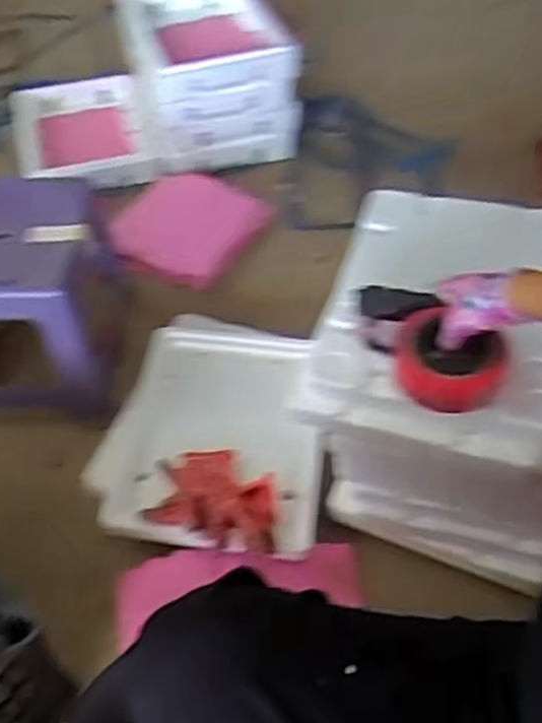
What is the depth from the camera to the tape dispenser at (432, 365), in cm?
76.1
